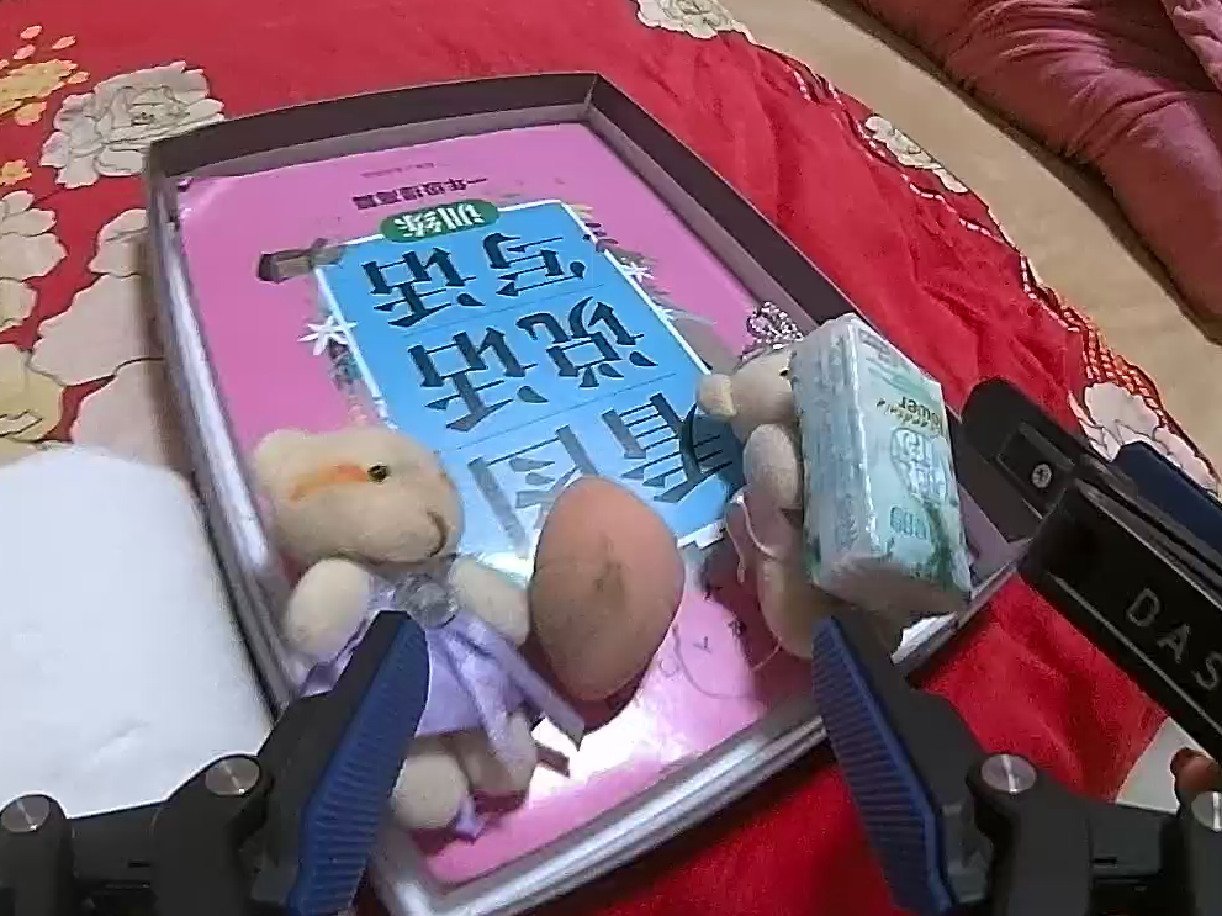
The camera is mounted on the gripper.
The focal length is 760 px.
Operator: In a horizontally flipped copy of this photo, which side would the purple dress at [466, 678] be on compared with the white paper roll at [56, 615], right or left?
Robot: left
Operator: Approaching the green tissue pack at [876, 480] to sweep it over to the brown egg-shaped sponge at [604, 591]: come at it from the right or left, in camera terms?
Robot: right
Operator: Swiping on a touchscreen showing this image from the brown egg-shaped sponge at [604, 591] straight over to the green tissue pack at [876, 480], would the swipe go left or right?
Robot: right
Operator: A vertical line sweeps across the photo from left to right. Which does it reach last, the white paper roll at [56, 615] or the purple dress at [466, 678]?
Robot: the purple dress
